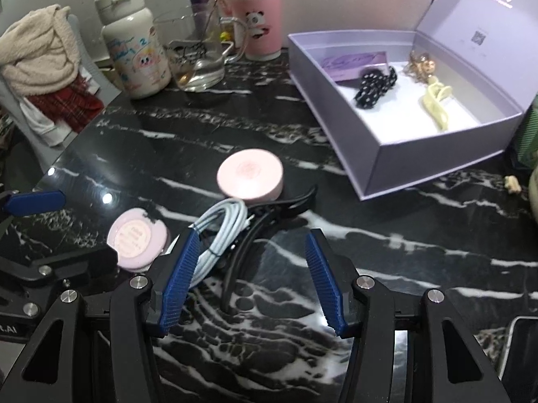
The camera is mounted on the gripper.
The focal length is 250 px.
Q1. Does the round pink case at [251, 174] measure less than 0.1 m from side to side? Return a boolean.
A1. True

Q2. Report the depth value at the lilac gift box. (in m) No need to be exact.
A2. 0.14

